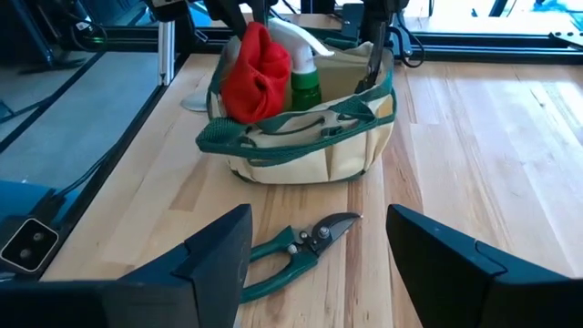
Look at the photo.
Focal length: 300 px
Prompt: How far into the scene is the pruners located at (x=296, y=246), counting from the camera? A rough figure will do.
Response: 31 cm

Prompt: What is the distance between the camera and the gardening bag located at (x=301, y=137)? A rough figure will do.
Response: 28 cm

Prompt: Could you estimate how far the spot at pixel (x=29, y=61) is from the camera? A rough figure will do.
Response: 221 cm

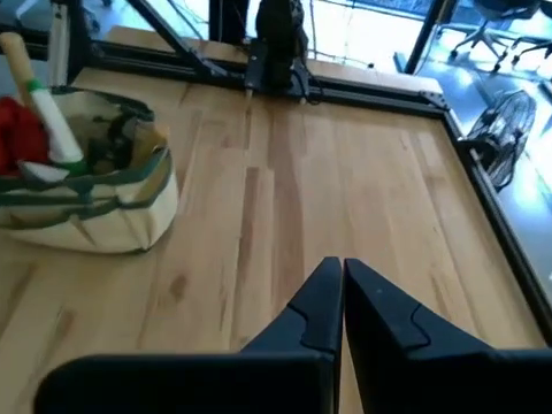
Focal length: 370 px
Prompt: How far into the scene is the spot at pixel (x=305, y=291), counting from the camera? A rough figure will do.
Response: 8 cm

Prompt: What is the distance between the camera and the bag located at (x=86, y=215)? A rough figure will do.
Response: 39 cm

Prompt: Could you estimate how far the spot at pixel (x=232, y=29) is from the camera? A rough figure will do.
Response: 108 cm

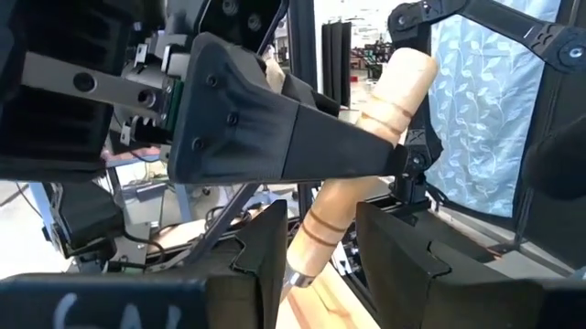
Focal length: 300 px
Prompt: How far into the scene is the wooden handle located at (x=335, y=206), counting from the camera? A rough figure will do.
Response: 12 cm

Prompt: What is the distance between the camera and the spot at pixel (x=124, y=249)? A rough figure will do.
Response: 51 cm

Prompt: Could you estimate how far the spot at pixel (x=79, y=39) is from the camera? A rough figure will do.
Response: 10 cm

